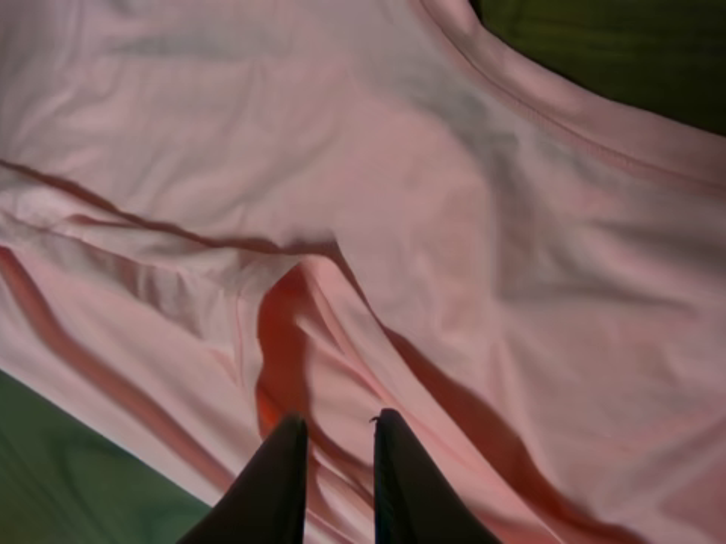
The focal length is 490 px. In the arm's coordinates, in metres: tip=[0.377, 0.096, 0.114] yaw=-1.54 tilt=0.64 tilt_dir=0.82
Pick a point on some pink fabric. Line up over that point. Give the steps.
Pink fabric: at (289, 206)
Going straight down, the gripper lands at: (479, 355)
Offset right in the picture: about -0.094 m
Offset up in the picture: about 0.068 m
Picture right, in the arm's axes = (cos(yaw), sin(yaw)) = (cos(-1.54), sin(-1.54)) = (0.031, -1.000)
Picture up, in the arm's axes = (-sin(yaw), cos(yaw)) = (1.000, 0.031)
Move = offset right * picture right + offset up * picture up = -0.094 * (0.031, -1.000) + 0.068 * (1.000, 0.031) = (0.065, 0.096) m
Goal = tip + move = (0.377, 0.096) + (0.065, 0.096) = (0.442, 0.192) m
Distance to move = sqrt(0.065^2 + 0.096^2) = 0.116 m
Lined up already (within 0.02 m)? 0.116 >= 0.02, so no
